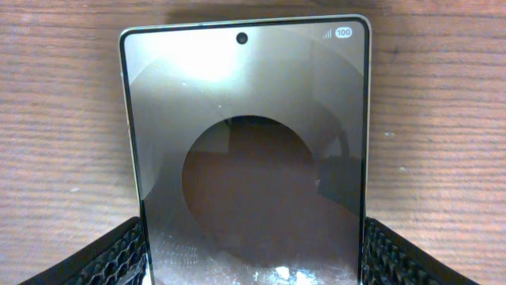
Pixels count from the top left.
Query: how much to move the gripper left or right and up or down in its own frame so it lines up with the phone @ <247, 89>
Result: left: 0.002 m, up: 0.051 m
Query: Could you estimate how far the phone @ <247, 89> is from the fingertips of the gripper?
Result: approx. 0.052 m
